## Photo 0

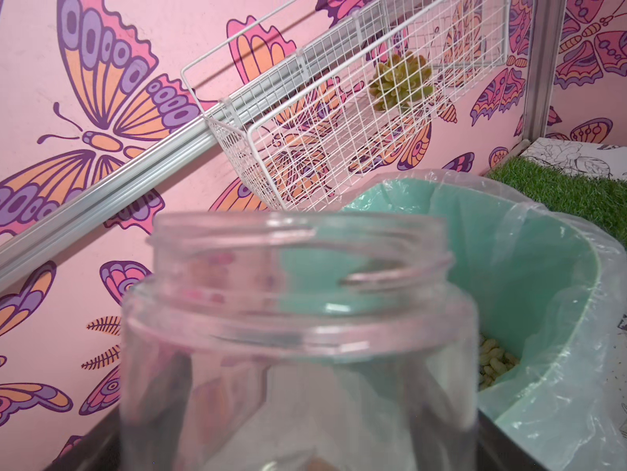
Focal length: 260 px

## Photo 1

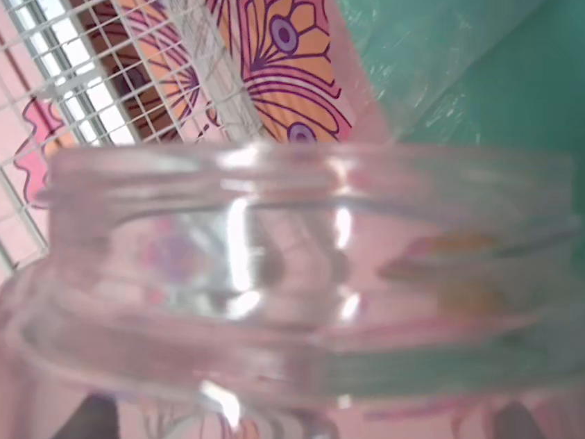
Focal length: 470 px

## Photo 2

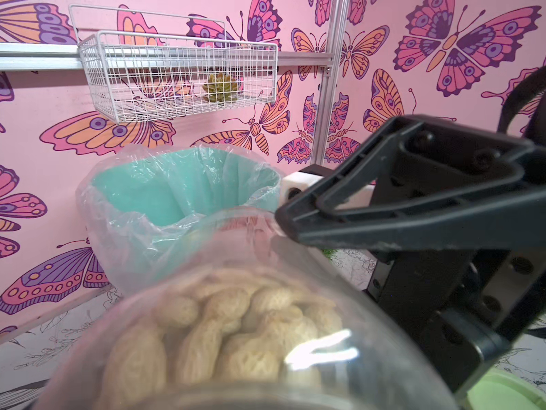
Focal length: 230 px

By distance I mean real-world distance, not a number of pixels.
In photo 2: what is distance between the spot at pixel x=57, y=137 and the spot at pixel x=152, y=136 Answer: ~15.4 cm
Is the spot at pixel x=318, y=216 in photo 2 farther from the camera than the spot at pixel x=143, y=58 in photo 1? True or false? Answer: false
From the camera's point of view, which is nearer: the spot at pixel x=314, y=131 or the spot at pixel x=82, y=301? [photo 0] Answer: the spot at pixel x=82, y=301
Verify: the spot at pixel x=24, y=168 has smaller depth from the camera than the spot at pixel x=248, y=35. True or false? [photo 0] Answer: true
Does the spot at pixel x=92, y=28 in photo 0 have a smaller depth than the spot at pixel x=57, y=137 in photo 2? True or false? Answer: true
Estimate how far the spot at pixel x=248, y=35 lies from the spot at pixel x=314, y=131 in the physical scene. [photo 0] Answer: ~14.6 cm
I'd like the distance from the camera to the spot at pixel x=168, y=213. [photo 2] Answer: ~37.6 cm
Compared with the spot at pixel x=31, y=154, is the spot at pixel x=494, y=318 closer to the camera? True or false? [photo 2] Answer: true
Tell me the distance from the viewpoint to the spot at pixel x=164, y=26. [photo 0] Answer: ~26.8 cm
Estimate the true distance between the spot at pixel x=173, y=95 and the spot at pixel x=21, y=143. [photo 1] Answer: ~10.5 cm
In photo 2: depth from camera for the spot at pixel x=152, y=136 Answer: ~44.3 cm
